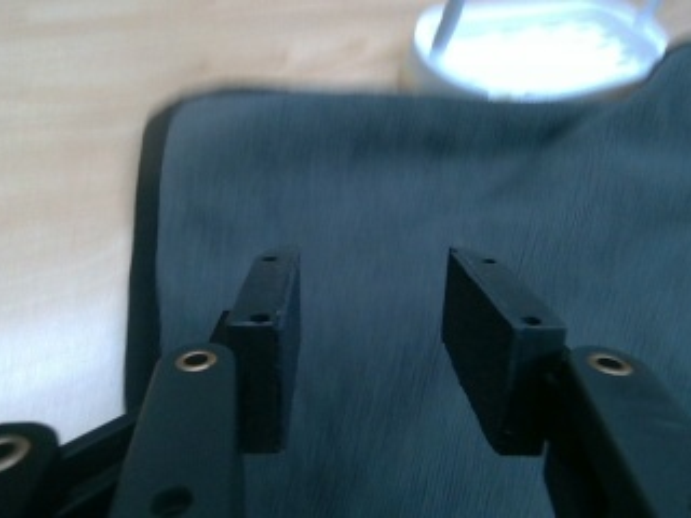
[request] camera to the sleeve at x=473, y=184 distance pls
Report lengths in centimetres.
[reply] Close to 21.1 centimetres.
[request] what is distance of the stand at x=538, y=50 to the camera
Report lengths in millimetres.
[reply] Depth: 272 millimetres.
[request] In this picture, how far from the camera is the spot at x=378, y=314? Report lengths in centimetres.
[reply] It's roughly 16.7 centimetres from the lens.
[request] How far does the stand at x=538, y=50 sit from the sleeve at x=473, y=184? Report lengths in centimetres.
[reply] ~11.9 centimetres
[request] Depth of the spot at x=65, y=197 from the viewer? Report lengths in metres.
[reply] Close to 0.174 metres.
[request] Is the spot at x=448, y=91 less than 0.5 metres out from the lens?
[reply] Yes
